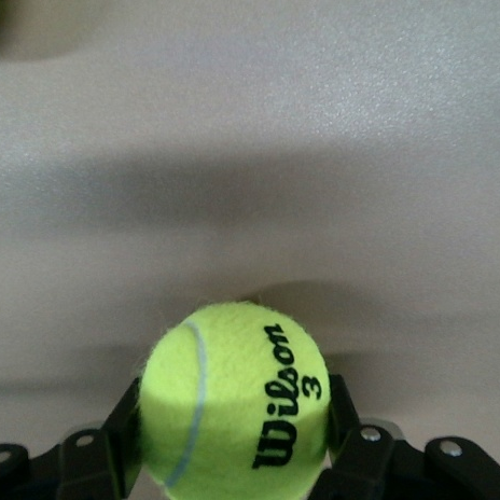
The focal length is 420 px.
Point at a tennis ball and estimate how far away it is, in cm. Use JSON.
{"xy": [234, 387], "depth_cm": 11.5}
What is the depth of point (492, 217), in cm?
15.2
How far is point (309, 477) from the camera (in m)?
0.121
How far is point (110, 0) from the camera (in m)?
0.144
